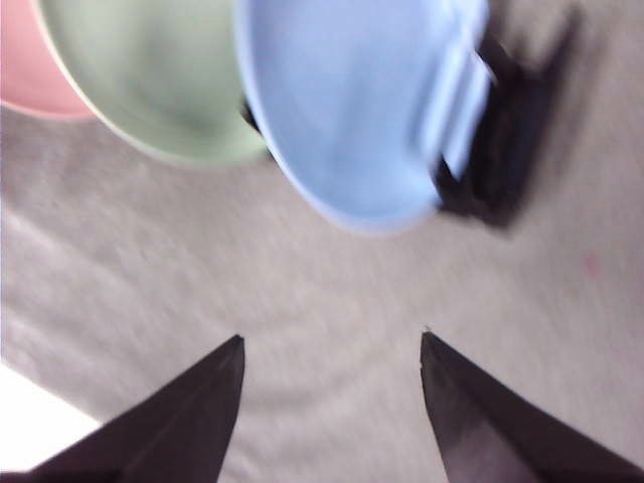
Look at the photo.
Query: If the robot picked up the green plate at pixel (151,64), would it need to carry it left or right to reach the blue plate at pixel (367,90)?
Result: Right
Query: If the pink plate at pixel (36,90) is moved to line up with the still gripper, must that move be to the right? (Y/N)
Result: Y
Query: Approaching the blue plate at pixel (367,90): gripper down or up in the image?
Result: Up
